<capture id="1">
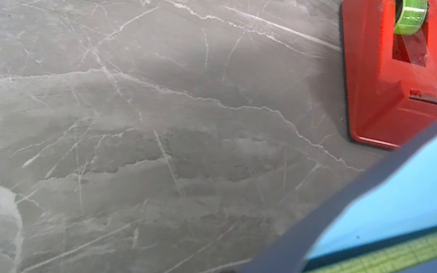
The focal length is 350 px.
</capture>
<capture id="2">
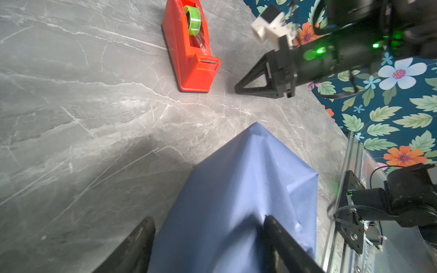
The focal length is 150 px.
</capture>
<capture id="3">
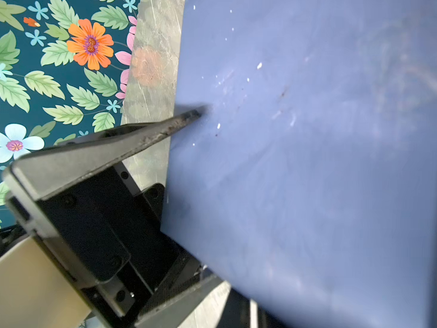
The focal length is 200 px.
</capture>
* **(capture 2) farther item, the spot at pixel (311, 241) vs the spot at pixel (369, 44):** spot at pixel (369, 44)
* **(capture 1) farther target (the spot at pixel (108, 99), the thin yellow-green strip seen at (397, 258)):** spot at pixel (108, 99)
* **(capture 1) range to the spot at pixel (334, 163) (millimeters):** 279
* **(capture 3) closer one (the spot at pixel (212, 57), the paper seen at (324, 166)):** paper seen at (324, 166)
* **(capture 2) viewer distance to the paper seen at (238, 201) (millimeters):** 93
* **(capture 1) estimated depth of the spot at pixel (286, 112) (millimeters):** 292
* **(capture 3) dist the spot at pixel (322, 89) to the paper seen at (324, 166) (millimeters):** 20
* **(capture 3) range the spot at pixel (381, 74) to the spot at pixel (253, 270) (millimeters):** 61
